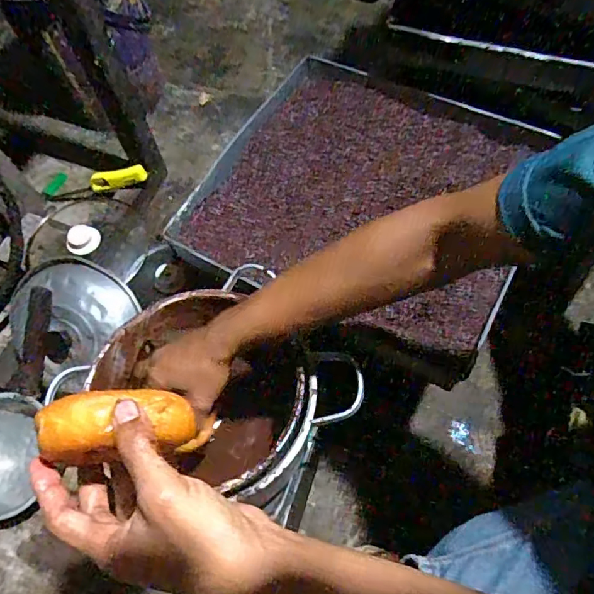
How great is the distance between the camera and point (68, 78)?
1.034 m

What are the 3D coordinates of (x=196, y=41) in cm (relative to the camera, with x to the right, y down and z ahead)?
(-23.0, -58.2, 112.8)

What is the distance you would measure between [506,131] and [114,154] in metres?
0.825

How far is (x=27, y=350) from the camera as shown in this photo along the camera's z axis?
2.634ft

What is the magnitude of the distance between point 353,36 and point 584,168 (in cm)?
105.2

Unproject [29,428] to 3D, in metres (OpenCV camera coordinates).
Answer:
(-0.462, 0.228, 0.856)

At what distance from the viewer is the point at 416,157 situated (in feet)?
2.639

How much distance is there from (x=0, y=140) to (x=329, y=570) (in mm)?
1160

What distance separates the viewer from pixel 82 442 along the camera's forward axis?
0.297 meters

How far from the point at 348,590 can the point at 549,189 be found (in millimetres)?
274

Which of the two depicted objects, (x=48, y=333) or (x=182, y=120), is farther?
(x=182, y=120)

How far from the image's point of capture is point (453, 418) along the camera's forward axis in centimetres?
84.6

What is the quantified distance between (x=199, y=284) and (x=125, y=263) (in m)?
0.252

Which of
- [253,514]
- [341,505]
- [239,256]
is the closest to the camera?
[253,514]

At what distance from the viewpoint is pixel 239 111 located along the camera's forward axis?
1.189m

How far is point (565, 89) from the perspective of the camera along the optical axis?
0.720 m

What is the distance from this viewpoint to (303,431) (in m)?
0.568

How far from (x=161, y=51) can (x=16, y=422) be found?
823mm

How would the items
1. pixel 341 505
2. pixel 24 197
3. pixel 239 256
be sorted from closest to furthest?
pixel 239 256, pixel 341 505, pixel 24 197

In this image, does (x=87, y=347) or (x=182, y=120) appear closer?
(x=87, y=347)

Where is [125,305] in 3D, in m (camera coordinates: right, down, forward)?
(-0.275, 0.014, 0.795)

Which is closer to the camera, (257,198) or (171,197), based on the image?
(257,198)

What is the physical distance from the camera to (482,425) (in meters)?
0.835
